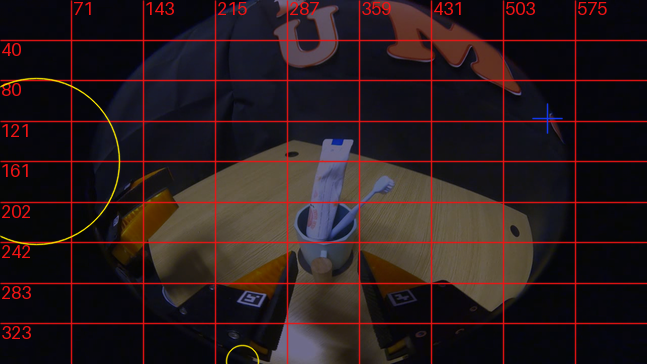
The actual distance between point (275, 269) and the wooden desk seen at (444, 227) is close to 28.6 cm.
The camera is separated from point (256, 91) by 51.0 cm.
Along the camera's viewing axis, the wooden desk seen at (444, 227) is 22.7 cm out.
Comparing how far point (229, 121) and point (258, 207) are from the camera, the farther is point (229, 121).
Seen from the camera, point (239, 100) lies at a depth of 54.7 cm.
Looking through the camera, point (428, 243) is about 20.8 cm away.
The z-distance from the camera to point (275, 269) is 10.6 cm.
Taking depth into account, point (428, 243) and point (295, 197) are 26.7 cm apart.
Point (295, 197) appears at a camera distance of 32.3 cm.
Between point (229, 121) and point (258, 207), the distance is 58.4 cm.
